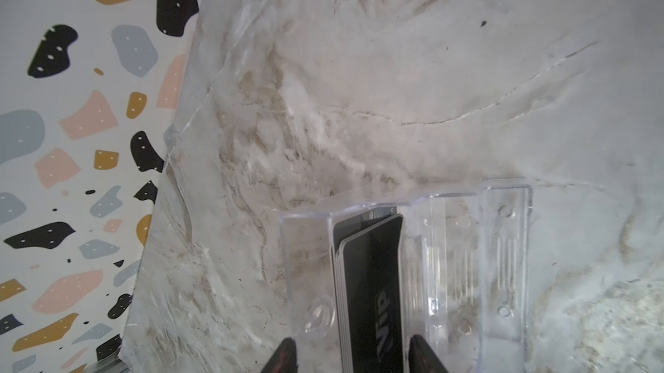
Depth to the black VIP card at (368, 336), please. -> About 0.098 m from the camera.
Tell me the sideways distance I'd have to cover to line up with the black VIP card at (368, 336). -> Estimate: 0.006 m to the right.
